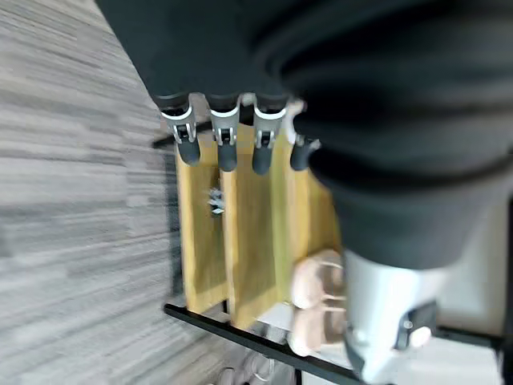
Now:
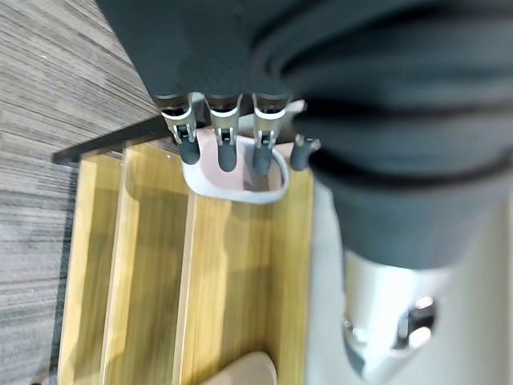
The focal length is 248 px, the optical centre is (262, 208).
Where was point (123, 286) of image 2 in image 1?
[232, 221]
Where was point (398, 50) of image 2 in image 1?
on the gripper
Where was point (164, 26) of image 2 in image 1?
on the gripper
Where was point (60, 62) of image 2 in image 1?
hidden
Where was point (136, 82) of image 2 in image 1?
hidden
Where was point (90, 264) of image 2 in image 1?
[193, 217]
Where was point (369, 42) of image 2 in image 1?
on the gripper
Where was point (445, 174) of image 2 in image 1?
on the gripper
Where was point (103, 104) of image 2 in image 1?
hidden
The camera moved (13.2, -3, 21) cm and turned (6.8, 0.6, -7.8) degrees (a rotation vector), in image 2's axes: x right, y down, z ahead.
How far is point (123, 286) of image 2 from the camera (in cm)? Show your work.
Match in image 1: (232, 221)
Lens distortion: small
Without the rotation = (232, 221) rotated by (-6.8, -0.6, 7.8) degrees = (225, 246)
Disparity in x = 225 − 123 = 102 px
Pixels from centre = 225 − 262 = -37 px
Depth = (focal length × move right − pixels from centre × move ahead) ÷ disparity = (248 × 13.2 − (-37) × 21) ÷ 102 = (3273.6 − (-777)) ÷ 102 = 4050.6 ÷ 102 = 39.7 cm
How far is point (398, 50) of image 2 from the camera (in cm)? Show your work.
Match in image 1: it moves with the camera, so can't triangulate
Depth ≈ 4.5 cm
